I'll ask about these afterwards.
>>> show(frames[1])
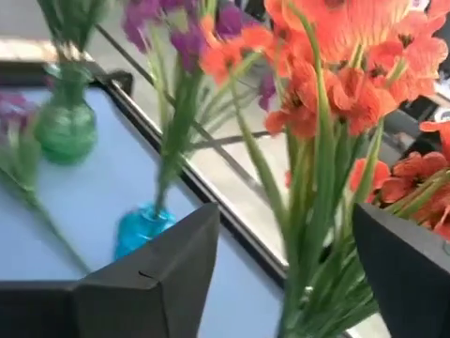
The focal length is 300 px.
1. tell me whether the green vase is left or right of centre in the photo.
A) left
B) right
A
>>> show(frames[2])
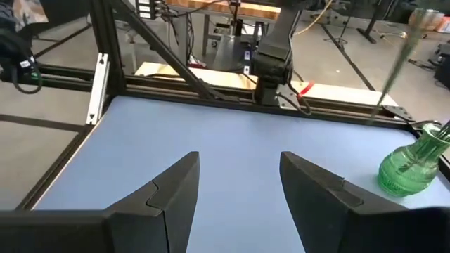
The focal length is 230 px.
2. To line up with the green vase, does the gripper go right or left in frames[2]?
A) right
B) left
A
